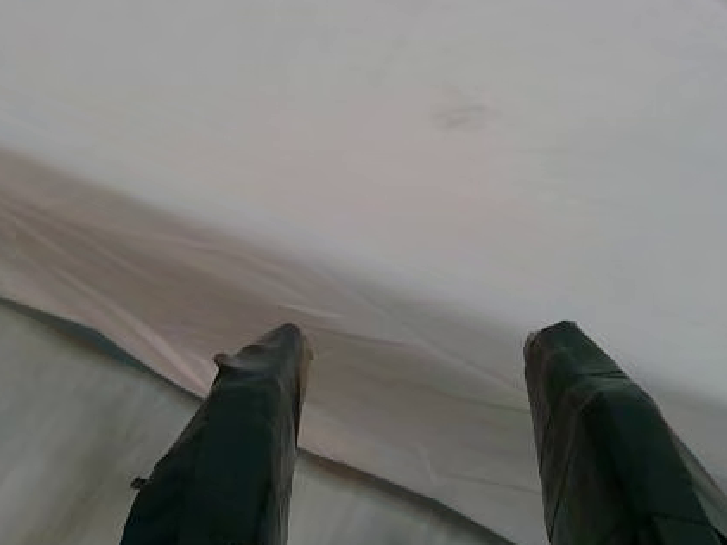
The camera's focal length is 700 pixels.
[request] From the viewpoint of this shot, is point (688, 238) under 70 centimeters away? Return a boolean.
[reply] True
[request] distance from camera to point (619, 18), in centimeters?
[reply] Maybe 38.8 centimeters.
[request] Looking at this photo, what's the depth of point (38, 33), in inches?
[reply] Its depth is about 18.5 inches.
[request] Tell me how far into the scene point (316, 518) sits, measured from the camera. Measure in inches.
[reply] Roughly 28.2 inches.
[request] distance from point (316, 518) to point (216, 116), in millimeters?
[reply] Looks like 469 millimeters.
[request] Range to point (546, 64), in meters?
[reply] Point (546, 64) sits about 0.375 meters away.
